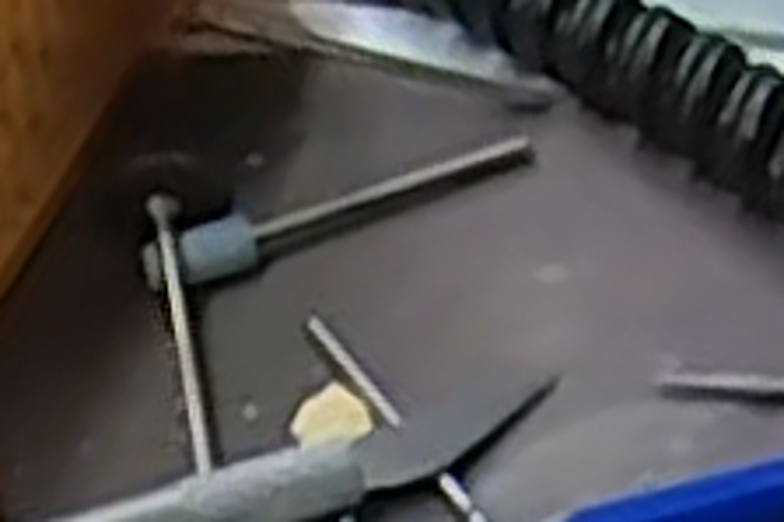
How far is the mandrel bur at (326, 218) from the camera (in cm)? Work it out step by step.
Opposite edges: (178, 258), (533, 162)
Real span: about 4.3 cm
Apparent span = sqrt((533 - 178)^2 + (258 - 162)^2) = 368 px
Focal length: about 2330 px
Distance = focal length * real span / apparent span = 2330 * 4.3 / 368 = 27.2 cm
